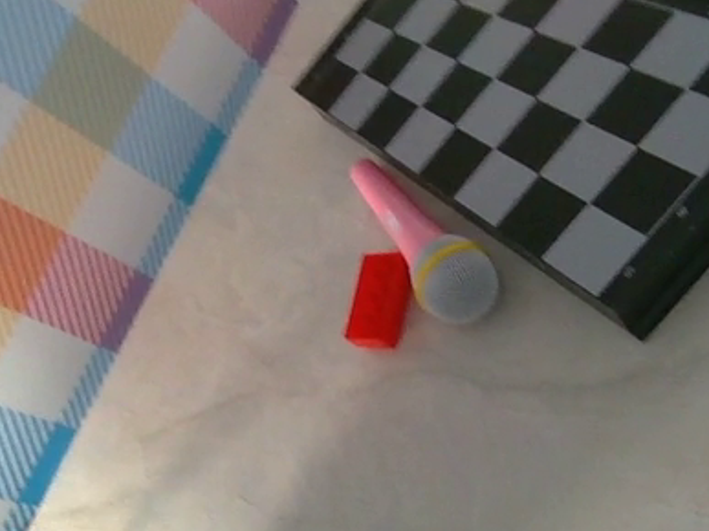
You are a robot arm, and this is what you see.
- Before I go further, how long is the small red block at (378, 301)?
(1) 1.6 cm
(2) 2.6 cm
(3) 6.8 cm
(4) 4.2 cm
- 3
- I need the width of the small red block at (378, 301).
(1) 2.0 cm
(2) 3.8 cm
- 2
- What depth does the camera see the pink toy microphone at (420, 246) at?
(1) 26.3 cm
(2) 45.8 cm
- 2
